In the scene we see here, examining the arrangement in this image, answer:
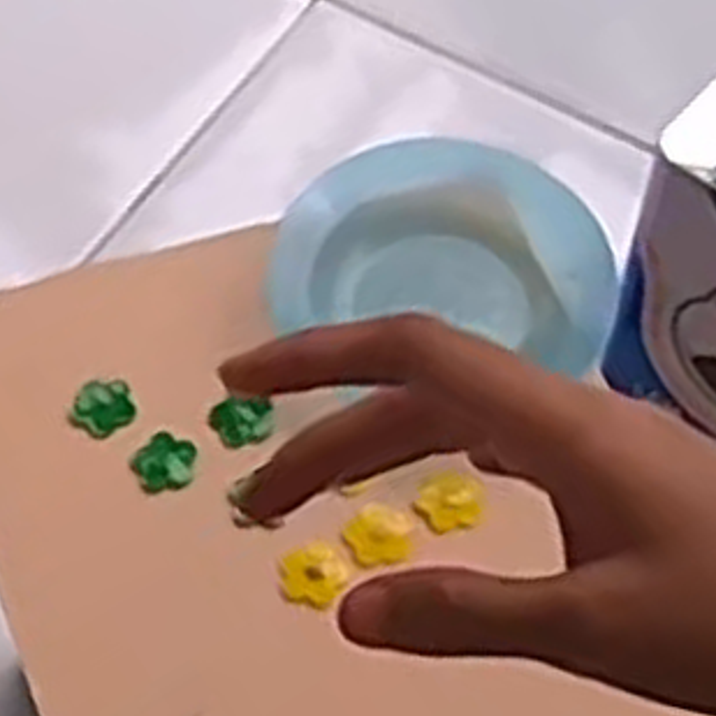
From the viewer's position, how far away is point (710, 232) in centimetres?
70.8

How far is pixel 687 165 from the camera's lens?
0.70m

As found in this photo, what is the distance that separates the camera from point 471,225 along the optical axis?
65.3 cm

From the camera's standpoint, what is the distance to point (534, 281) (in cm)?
64.8

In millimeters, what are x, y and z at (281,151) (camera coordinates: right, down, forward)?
(-69, -185, 1529)

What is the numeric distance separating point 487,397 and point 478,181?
354mm

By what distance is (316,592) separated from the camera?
0.58m

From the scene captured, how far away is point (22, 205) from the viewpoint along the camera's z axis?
49.61 inches

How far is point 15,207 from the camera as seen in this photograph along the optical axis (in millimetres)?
1260

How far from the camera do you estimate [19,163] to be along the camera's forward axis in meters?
1.24

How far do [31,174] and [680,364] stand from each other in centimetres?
62.3

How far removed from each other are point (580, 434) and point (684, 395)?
1.638ft

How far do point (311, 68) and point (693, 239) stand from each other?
2.753ft

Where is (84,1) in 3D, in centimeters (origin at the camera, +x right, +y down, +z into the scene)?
(-18.8, -24.4, 117.5)

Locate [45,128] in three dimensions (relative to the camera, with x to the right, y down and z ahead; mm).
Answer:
(-227, -165, 1227)

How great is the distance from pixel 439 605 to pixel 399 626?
1.2cm

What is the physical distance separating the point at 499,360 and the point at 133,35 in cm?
90.9

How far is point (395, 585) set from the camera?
31.4 centimetres
